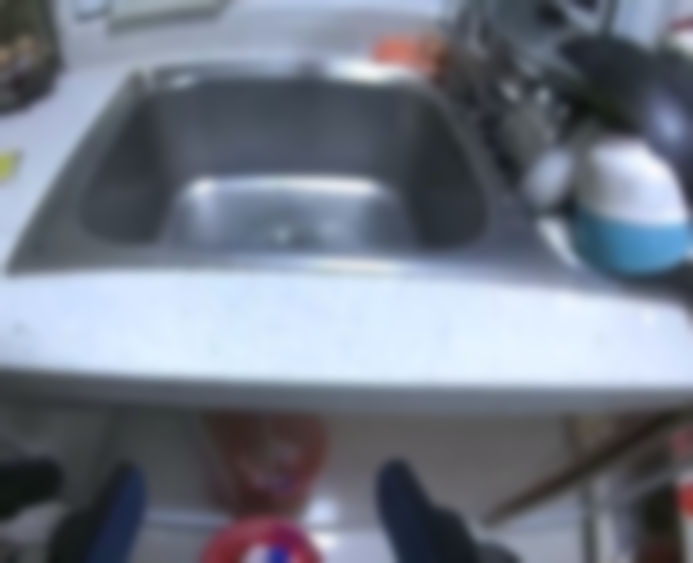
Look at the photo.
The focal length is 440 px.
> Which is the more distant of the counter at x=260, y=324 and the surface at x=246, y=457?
the surface at x=246, y=457
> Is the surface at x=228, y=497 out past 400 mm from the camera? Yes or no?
yes
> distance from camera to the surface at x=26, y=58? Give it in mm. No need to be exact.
493 mm
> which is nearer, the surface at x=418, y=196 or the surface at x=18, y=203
the surface at x=18, y=203
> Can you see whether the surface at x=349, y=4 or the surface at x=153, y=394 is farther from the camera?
the surface at x=349, y=4
